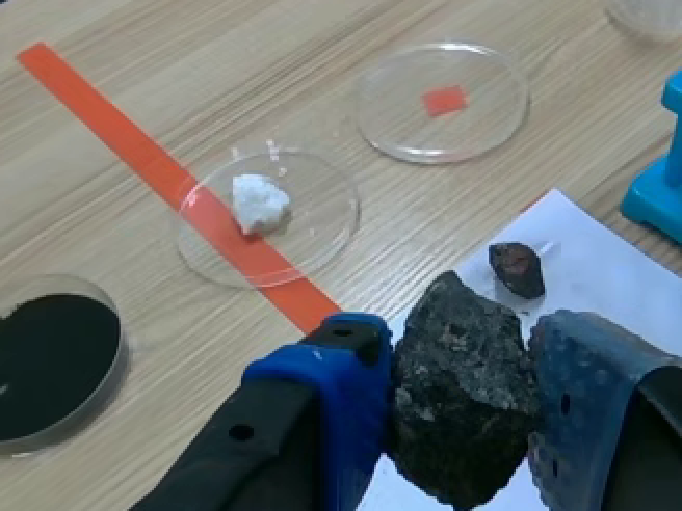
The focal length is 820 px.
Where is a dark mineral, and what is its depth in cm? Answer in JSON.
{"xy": [446, 374], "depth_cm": 11.5}
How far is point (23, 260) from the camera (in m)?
0.404
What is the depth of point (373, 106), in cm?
43.8
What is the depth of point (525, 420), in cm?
11.6
